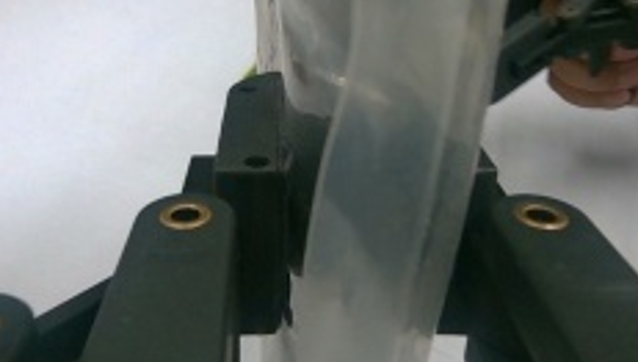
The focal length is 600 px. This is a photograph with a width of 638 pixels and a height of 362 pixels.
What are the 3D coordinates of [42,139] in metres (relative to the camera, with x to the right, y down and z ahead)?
(-0.158, -0.024, 0.334)

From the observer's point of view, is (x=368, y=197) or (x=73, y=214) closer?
(x=368, y=197)

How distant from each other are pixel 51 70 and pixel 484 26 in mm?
387

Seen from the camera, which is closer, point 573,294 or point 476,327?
point 573,294

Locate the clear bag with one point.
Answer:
(399, 98)

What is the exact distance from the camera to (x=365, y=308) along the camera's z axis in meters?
0.082

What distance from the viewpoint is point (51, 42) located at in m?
0.423

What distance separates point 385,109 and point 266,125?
0.033m

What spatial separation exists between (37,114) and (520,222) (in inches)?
13.40

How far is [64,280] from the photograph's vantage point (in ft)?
0.845

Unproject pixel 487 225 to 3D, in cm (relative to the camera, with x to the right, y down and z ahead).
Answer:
(2.2, 0.6, 8.1)

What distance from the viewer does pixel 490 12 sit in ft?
0.219

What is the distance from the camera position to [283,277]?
8.9cm

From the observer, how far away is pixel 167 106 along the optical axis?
37.1 cm

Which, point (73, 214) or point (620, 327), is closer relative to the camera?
point (620, 327)

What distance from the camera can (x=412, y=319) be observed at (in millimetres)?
84

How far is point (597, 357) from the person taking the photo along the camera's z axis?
5.6 cm

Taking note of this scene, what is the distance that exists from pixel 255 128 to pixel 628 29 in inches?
7.55
